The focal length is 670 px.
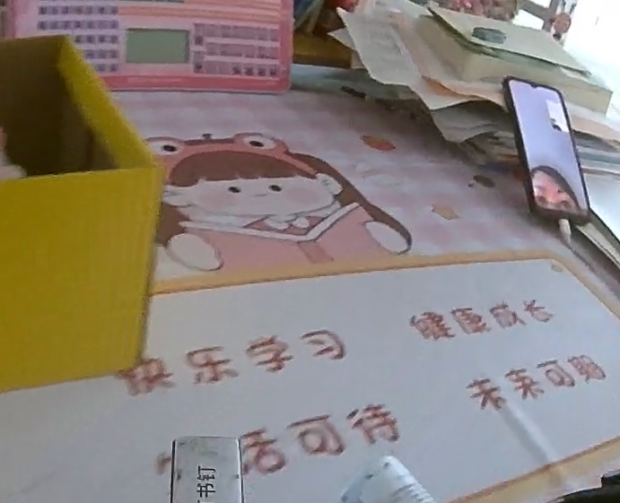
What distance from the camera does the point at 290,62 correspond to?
0.774 meters

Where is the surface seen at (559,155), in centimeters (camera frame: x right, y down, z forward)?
(26.4, -10.9, 67.5)

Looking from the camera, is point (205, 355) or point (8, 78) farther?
point (8, 78)

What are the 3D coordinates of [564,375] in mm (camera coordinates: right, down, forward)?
(183, 80, 446)

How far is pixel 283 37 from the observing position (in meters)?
0.764

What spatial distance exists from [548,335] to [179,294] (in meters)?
0.276

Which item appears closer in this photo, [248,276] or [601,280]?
[248,276]

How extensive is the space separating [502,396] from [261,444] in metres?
0.170

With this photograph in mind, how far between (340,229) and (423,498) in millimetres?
335

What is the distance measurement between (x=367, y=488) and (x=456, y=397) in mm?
189

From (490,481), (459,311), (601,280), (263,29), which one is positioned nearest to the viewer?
(490,481)

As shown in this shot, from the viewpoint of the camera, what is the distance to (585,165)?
2.550ft

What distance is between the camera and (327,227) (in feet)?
1.738

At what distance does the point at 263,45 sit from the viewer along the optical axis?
753 millimetres

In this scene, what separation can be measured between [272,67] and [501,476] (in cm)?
55.6

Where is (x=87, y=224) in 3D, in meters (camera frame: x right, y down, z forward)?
(-0.095, -0.013, 0.277)

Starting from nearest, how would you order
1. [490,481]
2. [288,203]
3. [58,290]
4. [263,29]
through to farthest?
1. [58,290]
2. [490,481]
3. [288,203]
4. [263,29]

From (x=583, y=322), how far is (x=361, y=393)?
0.798 feet

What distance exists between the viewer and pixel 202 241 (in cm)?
46.7

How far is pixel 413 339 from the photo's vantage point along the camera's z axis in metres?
0.432

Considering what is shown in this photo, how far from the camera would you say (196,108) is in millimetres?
679

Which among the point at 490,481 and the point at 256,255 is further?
the point at 256,255

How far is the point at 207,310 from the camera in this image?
1.321 ft
